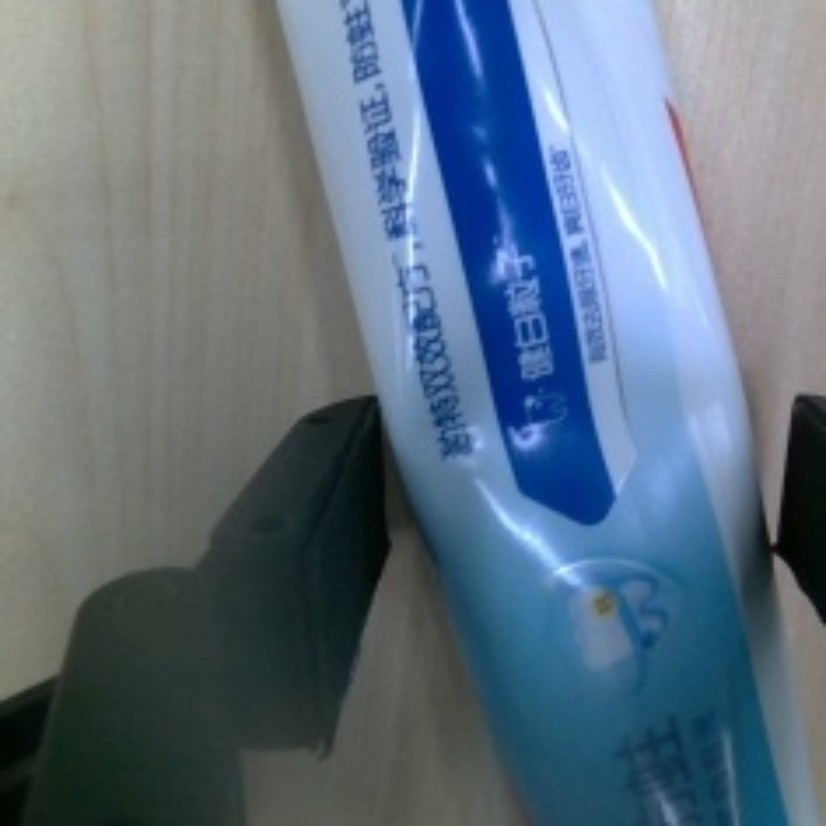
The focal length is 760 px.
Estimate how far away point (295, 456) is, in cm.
7.9
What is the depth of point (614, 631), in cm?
7.9
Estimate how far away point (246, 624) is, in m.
0.064
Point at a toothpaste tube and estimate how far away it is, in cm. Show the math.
Position in the image: (484, 89)
Edge pixels: (394, 439), (731, 361)
Apparent span = sqrt((731 - 394)**2 + (439 - 361)**2) = 346 px
Physical span ~ 3.6 cm
Depth = focal length * physical span / apparent span = 760 * 3.6 / 346 = 7.9 cm
